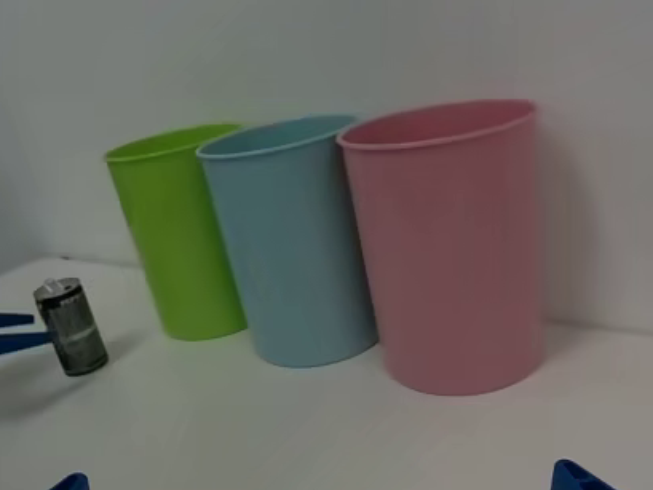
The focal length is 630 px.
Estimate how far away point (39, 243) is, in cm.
112.0
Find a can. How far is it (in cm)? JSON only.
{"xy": [67, 312], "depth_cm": 65.7}
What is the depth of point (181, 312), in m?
0.703
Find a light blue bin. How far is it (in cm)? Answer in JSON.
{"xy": [284, 213], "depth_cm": 53.1}
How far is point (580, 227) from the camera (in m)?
0.531
